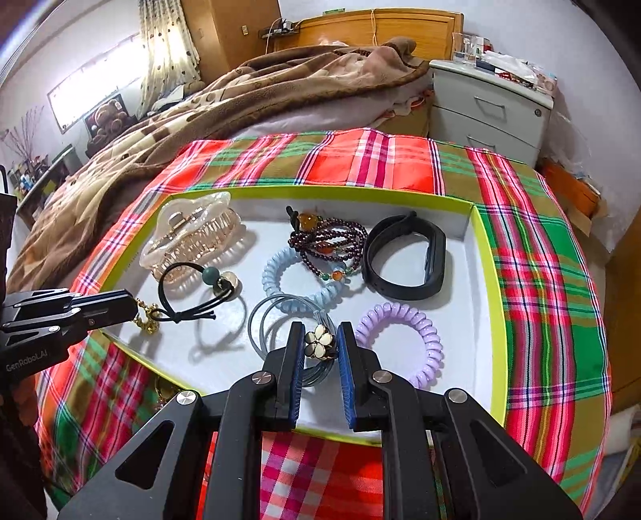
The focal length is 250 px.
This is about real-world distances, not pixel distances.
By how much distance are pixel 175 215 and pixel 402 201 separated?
180mm

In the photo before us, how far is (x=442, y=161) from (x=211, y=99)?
100.6 cm

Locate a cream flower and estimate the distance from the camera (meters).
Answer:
(319, 340), 0.121 meters

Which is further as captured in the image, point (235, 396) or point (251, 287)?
point (251, 287)

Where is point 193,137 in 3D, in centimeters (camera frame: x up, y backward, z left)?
(28.5, -42.8, 27.0)

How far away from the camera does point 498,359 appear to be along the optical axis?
89 mm

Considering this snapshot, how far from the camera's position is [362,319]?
137 mm

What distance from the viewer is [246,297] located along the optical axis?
0.532 feet

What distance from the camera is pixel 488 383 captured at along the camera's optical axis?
0.09m

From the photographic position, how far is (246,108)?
0.46 meters

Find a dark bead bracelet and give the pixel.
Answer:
(329, 244)

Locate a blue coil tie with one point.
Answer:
(293, 276)

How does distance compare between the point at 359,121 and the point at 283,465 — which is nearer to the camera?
the point at 283,465

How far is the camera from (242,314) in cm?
15.5

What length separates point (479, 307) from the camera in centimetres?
12.4

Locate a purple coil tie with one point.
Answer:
[405,340]

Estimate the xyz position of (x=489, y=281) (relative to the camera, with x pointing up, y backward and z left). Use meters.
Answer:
(-0.007, -0.117, -0.098)

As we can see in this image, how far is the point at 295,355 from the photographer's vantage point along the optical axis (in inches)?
3.70

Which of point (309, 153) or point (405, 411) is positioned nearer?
point (405, 411)

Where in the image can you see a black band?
(405, 256)

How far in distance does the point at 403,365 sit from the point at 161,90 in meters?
2.74

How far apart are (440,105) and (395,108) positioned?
162 millimetres
